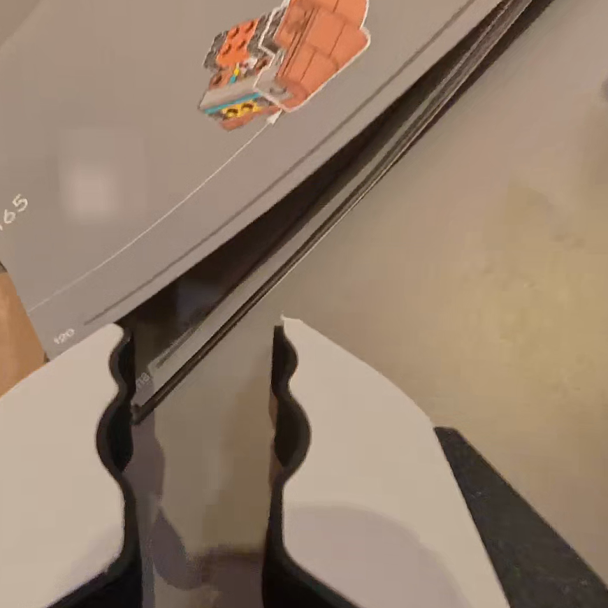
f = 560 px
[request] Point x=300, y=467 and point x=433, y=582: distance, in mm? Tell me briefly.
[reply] Around 26 mm, point to point.
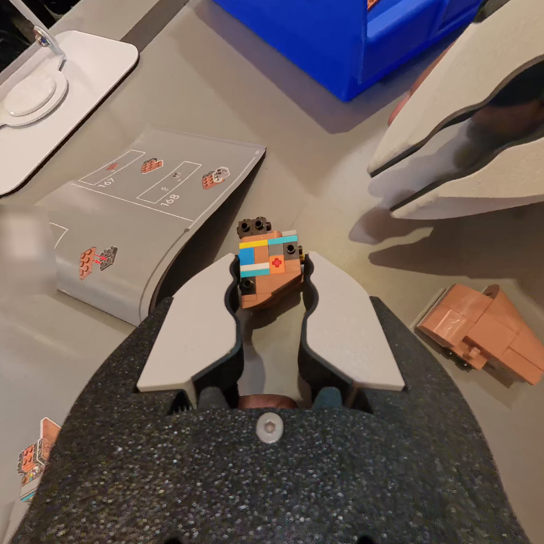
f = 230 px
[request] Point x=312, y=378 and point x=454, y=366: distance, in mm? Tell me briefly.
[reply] Around 101 mm, point to point.
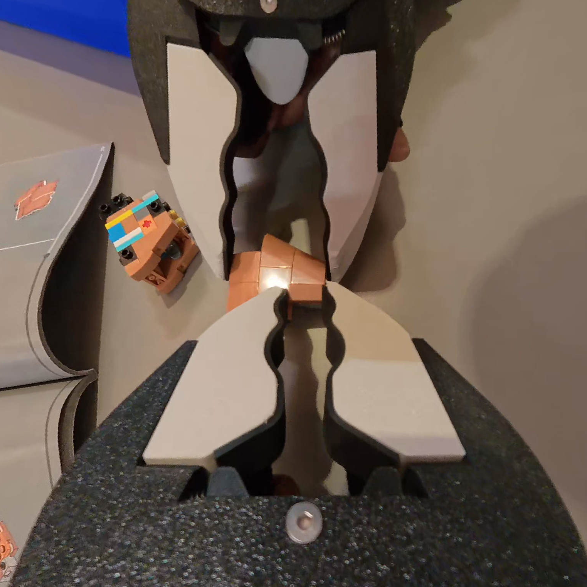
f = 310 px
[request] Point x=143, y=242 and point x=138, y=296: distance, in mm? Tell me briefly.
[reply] Around 44 mm, point to point.
